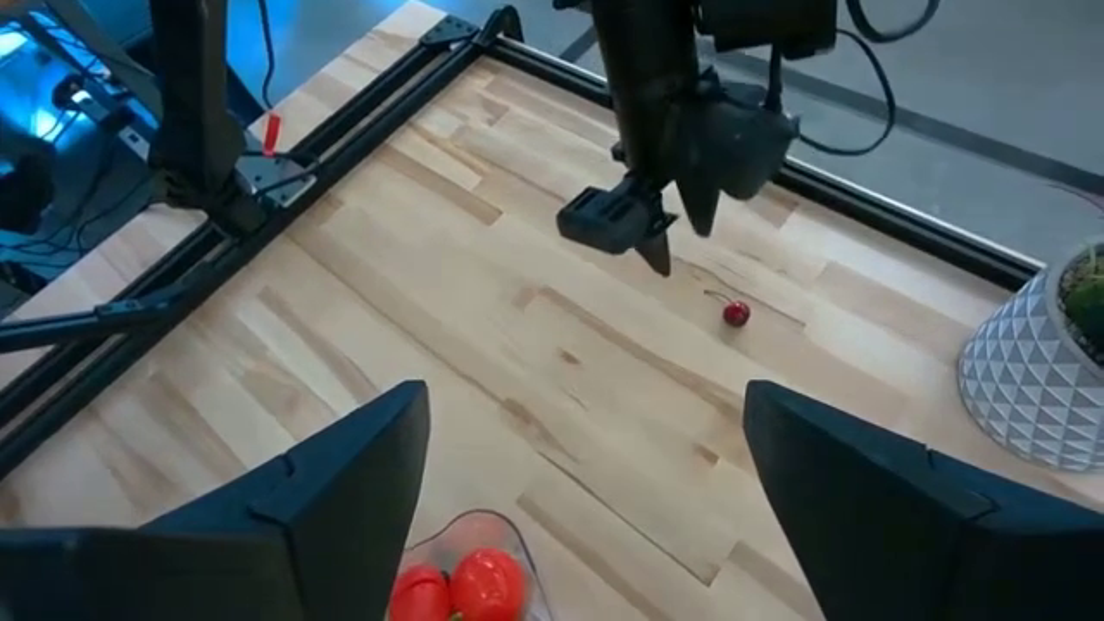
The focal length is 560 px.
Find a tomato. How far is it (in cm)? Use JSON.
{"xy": [489, 580], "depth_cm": 39.2}
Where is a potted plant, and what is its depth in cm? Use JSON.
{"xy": [1032, 352], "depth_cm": 36.3}
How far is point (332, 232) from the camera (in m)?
0.636
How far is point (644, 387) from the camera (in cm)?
49.3
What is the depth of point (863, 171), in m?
1.694
